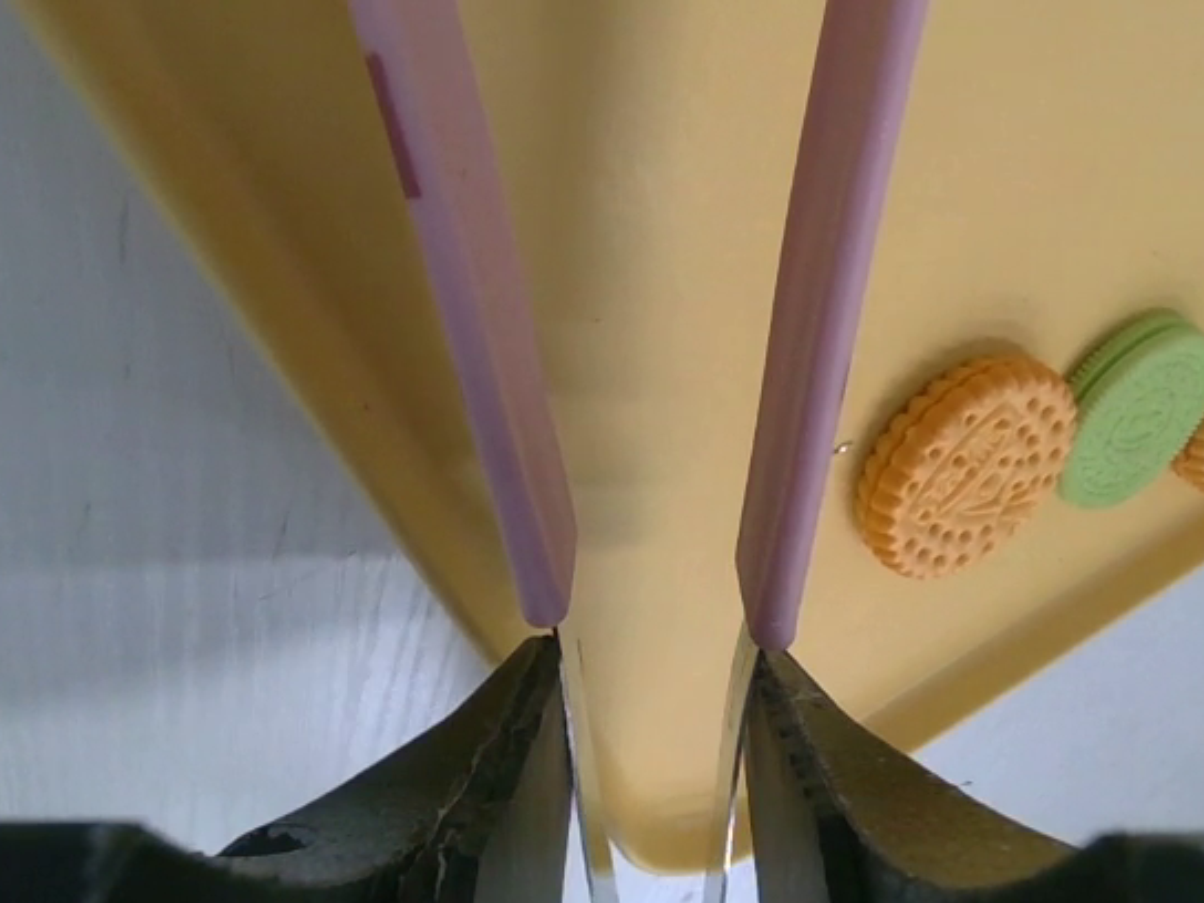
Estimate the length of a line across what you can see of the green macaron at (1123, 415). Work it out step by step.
True span ≈ 4.3 cm
Opposite edges: (1063, 496), (1190, 326)
Span in pixels = √((1190 − 1063)² + (496 − 326)²) = 212 px
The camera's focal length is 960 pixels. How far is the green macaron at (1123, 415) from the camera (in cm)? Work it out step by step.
Depth = focal length × true span / span in pixels = 960 × 4.3 / 212 = 19.5 cm
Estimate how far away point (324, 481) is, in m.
0.14
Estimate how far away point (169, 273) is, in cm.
11.1
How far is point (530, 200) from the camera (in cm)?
12.5
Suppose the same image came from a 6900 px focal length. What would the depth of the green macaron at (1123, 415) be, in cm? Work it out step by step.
Depth = focal length × true span / span in pixels = 6900 × 4.3 / 212 = 140.0 cm
